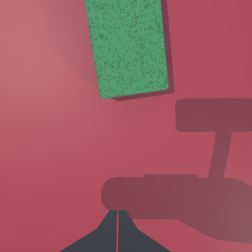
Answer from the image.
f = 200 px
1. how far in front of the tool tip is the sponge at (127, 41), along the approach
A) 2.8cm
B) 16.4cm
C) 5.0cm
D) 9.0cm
C) 5.0cm
